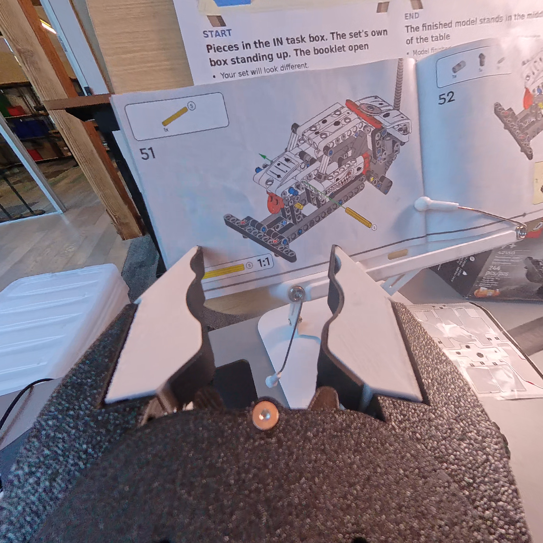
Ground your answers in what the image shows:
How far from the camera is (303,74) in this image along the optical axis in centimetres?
13.8

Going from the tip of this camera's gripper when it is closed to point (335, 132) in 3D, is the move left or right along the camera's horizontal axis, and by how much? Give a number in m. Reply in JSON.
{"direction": "right", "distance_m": 0.042}

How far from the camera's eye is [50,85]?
1.452m

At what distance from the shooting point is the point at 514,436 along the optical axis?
0.689 ft

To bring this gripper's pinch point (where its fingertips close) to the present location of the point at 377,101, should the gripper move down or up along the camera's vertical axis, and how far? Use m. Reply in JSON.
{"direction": "up", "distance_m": 0.099}

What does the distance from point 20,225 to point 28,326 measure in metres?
3.123

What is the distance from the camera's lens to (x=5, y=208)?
3206 millimetres

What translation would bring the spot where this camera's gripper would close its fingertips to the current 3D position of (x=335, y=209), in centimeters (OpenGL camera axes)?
(4.5, 2.8, -0.6)

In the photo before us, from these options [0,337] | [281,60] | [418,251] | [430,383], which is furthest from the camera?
[0,337]

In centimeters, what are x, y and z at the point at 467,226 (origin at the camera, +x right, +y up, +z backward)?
(14.9, 3.4, -17.3)

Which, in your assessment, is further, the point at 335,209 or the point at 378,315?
the point at 335,209

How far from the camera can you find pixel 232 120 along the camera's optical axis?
0.445 feet

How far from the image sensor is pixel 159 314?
0.277ft

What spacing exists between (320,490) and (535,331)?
41.1 cm

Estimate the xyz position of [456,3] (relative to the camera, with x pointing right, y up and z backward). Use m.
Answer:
(0.125, 0.181, -0.154)

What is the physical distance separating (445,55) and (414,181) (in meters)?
0.079

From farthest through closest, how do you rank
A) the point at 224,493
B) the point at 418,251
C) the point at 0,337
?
1. the point at 0,337
2. the point at 418,251
3. the point at 224,493

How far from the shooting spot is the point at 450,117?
0.521 ft

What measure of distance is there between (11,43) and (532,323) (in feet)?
8.303

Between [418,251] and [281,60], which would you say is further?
[418,251]

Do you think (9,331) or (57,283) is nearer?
(9,331)

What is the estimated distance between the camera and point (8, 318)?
0.787 metres

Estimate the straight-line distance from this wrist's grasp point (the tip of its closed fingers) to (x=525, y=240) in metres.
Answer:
0.328

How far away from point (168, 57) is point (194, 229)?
0.315ft

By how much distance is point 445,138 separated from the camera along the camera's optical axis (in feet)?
0.533

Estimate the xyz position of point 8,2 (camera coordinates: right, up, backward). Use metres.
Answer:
(-1.436, 1.466, -1.243)

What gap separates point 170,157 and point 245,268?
80mm
